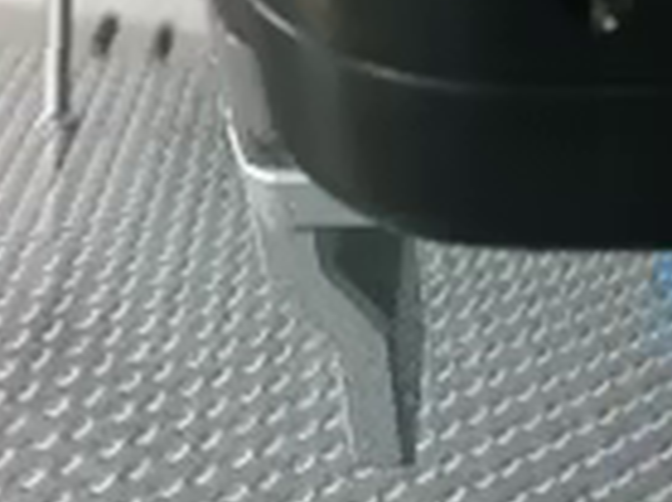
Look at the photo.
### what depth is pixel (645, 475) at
I'd say 49.5 centimeters.

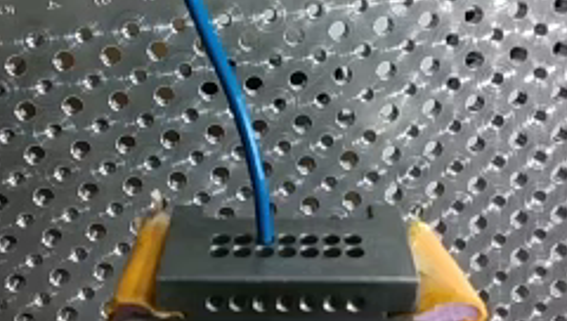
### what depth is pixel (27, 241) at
I'd say 32.6 centimeters.

